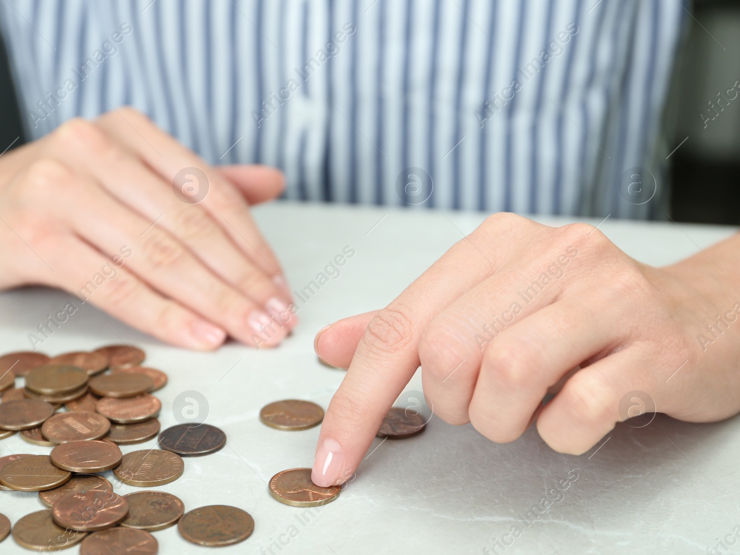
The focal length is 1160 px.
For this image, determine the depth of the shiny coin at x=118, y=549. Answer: Estimated at 28.1 centimeters.
